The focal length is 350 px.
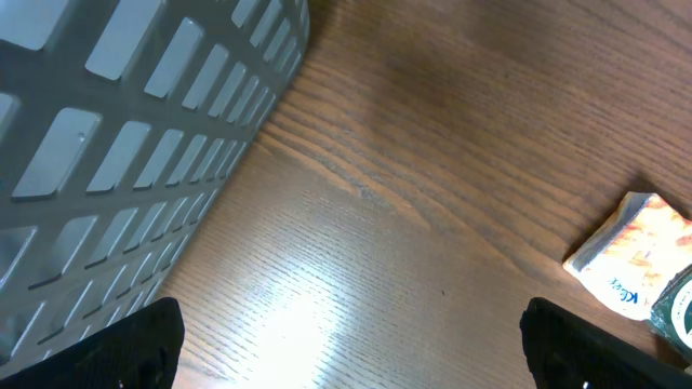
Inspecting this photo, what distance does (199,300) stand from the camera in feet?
0.937

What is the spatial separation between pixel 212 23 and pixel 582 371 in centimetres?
13.9

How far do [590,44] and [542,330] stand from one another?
0.847 ft

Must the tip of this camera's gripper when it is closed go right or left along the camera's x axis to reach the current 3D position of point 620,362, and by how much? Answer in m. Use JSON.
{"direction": "right", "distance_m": 0.049}

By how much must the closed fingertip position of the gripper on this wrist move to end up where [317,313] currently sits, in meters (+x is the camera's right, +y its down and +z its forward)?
(-0.024, 0.060, 0.182)

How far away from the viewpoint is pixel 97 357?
6.8cm

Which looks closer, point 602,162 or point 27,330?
point 27,330

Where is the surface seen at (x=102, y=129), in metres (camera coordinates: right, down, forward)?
(-0.069, -0.019, 0.098)

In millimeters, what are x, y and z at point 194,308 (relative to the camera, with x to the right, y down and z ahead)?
(-127, 93, 286)

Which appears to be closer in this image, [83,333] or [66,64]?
[66,64]

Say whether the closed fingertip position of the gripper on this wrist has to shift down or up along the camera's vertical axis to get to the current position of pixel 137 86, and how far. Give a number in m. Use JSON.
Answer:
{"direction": "up", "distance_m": 0.065}

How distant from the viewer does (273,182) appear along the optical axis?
0.910 ft

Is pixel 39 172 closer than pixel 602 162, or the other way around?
pixel 39 172

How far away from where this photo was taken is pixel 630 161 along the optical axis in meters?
0.254

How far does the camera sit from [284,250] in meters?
0.278

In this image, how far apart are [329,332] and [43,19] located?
257mm

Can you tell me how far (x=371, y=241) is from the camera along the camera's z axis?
27.2 centimetres

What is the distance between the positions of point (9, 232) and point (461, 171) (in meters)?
0.247

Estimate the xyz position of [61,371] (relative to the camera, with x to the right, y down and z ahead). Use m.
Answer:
(-0.051, 0.031, 0.061)

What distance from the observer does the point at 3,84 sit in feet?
0.222

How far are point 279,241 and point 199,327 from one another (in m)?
0.099

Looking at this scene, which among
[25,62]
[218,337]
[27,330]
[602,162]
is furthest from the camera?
[218,337]

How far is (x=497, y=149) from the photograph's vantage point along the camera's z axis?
0.860ft

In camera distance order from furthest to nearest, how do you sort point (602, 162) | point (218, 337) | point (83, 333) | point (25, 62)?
point (218, 337), point (602, 162), point (83, 333), point (25, 62)

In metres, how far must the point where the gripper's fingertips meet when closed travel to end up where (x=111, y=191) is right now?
0.091

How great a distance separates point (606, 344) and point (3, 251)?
144 millimetres

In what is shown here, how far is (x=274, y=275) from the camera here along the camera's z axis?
0.280 meters
